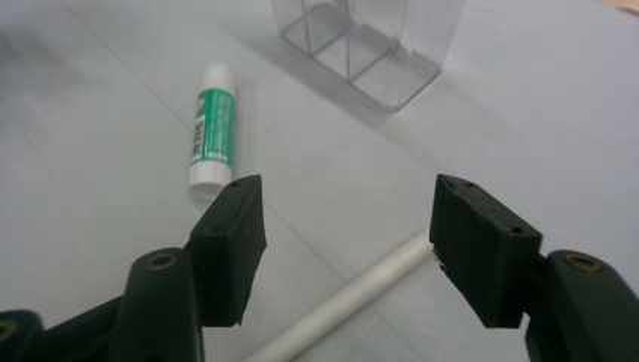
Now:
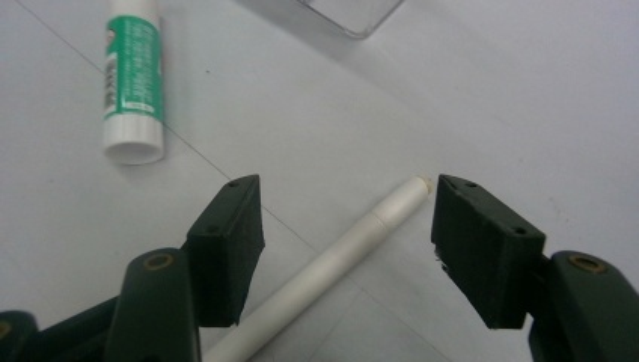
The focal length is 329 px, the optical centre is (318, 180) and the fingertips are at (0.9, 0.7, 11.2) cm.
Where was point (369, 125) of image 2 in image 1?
[396, 182]
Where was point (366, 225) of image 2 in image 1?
[388, 263]
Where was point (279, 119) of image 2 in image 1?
[322, 173]
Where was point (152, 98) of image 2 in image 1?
[227, 150]
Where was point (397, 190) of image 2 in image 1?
[415, 237]
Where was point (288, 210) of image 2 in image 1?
[325, 246]
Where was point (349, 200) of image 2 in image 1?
[375, 242]
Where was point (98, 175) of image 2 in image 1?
[178, 206]
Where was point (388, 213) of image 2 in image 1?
[407, 255]
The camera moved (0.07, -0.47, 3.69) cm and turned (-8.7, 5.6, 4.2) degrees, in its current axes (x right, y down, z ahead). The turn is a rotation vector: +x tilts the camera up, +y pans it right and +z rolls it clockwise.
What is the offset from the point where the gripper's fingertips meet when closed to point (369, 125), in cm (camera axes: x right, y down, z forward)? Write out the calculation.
Match in image 1: (396, 182)
Lens distortion: small
Without the rotation = (396, 182) rotated by (8.7, -5.6, -4.2) degrees = (361, 128)
Parallax in x = 361 - 369 = -8 px, too small to triangulate
Depth by eye ≈ 16.8 cm
Right of the camera = (x - centre x) × depth / focal length = (369 - 318) × 16.8 / 329 = 2.6 cm
Down from the camera = (y - centre y) × depth / focal length = (125 - 180) × 16.8 / 329 = -2.8 cm
Offset = (right, down, depth) - fingertips = (2.6, -2.8, 16.8) - (0.9, 0.7, 11.2) = (1.7, -3.5, 5.6) cm
Between the fingers? no
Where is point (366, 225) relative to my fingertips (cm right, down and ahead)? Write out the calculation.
Match in image 1: (388, 263)
Lens distortion: small
Without the rotation = (388, 263) rotated by (8.7, -5.6, -4.2) degrees = (357, 207)
Parallax in y = 207 - 225 = -18 px
Pixels from centre = 207 - 180 = 27 px
Depth = (focal length × move down - pixels from centre × move ahead) / parallax = (329 × (-0.47) - 27 × 3.69) / (-18) = (-154.63 - 99.63) / (-18) = -254.26 / (-18) = 14.1 cm
Right of the camera = (x - centre x) × depth / focal length = (366 - 318) × 14.1 / 329 = 2.1 cm
Down from the camera = (y - centre y) × depth / focal length = (225 - 180) × 14.1 / 329 = 1.9 cm
Offset = (right, down, depth) - fingertips = (2.1, 1.9, 14.1) - (0.9, 0.7, 11.2) = (1.2, 1.2, 2.9) cm
Between the fingers? no
